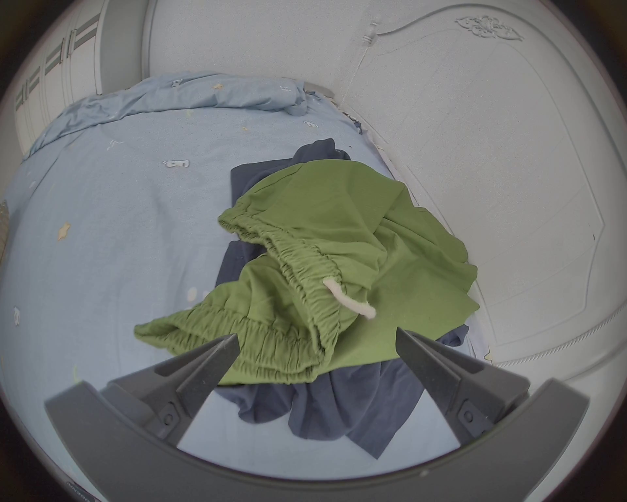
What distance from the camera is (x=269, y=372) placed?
0.100m

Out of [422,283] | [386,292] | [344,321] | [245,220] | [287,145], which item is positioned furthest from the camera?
[287,145]

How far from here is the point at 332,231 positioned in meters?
0.169

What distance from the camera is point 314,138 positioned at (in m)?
0.410

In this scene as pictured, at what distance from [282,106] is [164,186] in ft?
1.505

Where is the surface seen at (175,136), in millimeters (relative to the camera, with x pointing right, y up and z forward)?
(-298, 249, 259)

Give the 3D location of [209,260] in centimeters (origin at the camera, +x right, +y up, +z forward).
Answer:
(-11.7, -1.1, 17.3)

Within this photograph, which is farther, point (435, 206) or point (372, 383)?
point (435, 206)

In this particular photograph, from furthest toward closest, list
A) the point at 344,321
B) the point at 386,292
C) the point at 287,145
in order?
the point at 287,145 → the point at 386,292 → the point at 344,321

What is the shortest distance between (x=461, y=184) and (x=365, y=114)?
0.544m

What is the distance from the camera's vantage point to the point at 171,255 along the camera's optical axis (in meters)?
0.159

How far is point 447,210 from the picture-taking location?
0.319 metres

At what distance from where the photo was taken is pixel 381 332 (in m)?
0.134

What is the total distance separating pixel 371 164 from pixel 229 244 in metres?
0.427

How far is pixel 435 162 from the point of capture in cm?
33.4

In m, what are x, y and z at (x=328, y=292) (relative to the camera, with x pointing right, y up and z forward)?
(0.010, -0.026, 0.103)

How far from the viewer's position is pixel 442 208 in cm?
33.1

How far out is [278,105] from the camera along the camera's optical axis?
431mm

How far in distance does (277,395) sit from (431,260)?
11.22 inches

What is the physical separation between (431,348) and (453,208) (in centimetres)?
38.5

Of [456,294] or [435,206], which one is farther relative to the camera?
[435,206]

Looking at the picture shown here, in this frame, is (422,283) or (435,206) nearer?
(422,283)

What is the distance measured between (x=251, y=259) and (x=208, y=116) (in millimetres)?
463
